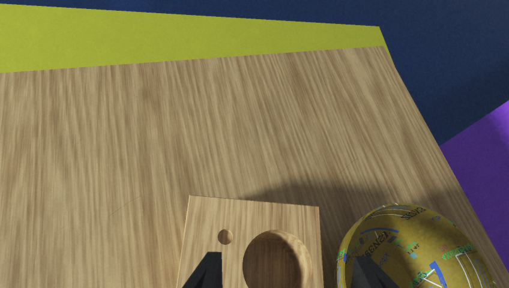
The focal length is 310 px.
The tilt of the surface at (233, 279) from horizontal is 0°.
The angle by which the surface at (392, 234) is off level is 51°.
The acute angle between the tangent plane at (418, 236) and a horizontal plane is 60°.
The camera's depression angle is 61°.
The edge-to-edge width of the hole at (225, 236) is 8 millimeters.
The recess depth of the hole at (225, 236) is 3 millimeters.
